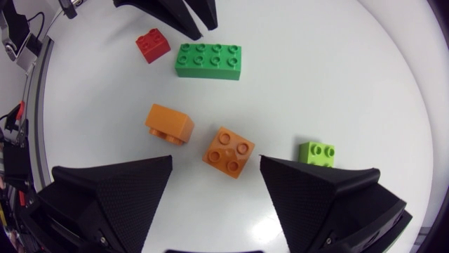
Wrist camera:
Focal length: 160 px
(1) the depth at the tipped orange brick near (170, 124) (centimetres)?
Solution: The tipped orange brick near (170, 124) sits about 11.6 centimetres away.
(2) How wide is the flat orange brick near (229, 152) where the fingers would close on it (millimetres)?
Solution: I'd estimate 32 millimetres.
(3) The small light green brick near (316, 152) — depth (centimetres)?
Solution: Depth: 12.0 centimetres.
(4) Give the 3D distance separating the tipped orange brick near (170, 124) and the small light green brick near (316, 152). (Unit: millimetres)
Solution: 125 millimetres or so.
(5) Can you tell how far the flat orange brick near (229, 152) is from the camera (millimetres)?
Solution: 122 millimetres.
